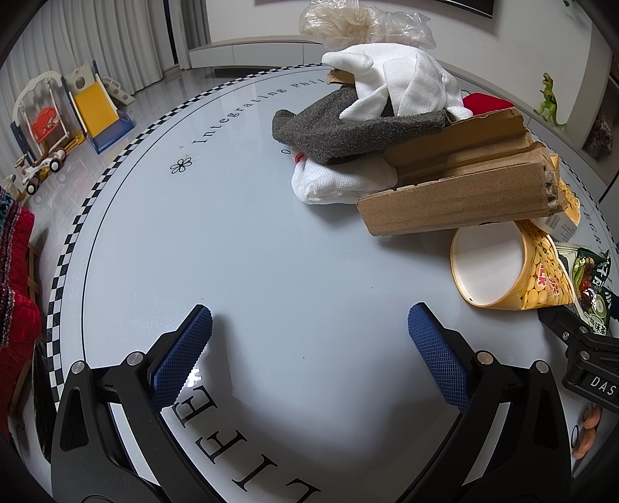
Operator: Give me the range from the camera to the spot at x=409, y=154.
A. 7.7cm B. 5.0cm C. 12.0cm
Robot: C
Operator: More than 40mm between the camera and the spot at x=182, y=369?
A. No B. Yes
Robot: B
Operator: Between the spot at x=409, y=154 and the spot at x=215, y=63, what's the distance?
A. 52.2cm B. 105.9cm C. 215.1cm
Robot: C
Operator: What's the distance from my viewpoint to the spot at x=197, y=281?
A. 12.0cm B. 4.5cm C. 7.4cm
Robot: A
